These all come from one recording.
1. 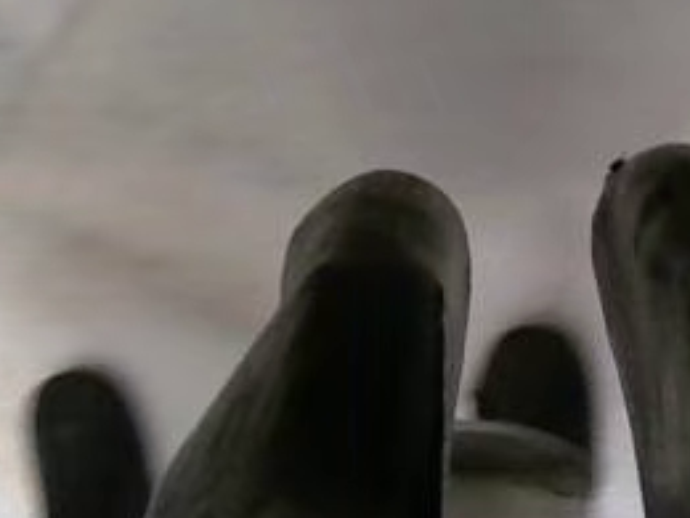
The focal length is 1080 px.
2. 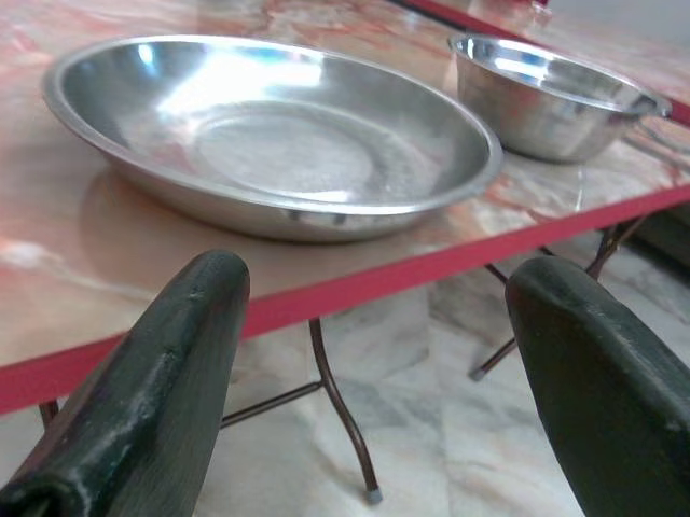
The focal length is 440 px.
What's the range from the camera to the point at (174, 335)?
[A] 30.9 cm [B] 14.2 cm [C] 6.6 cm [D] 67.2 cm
C
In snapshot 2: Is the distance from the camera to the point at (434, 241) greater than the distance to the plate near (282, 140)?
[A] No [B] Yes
A
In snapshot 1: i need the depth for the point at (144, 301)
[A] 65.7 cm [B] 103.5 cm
A
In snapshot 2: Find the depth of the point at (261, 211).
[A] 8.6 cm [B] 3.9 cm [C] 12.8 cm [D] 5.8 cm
C
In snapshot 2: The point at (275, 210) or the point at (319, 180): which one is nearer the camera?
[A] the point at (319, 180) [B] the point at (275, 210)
B
